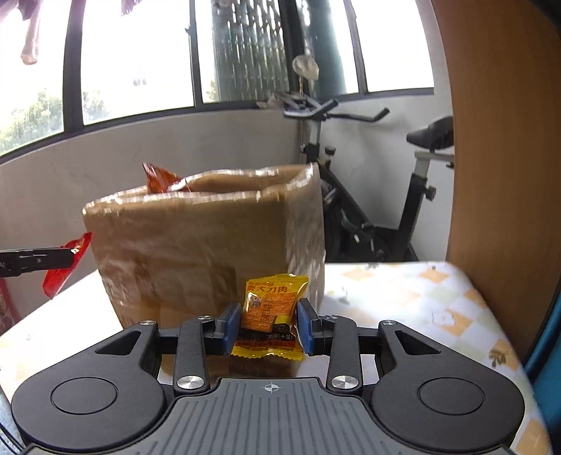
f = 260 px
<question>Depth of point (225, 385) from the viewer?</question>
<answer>Looking through the camera, point (225, 385) is about 0.056 meters away.</answer>
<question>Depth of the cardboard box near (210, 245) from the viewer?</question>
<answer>Looking through the camera, the cardboard box near (210, 245) is about 0.230 meters away.</answer>
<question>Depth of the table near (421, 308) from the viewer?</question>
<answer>Looking through the camera, the table near (421, 308) is about 0.364 meters away.</answer>
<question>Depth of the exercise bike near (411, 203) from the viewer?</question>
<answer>Looking through the camera, the exercise bike near (411, 203) is about 0.872 meters away.</answer>
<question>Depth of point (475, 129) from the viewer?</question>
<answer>Looking through the camera, point (475, 129) is about 0.372 meters away.</answer>
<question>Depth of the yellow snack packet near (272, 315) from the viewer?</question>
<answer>Looking through the camera, the yellow snack packet near (272, 315) is about 0.135 meters away.</answer>
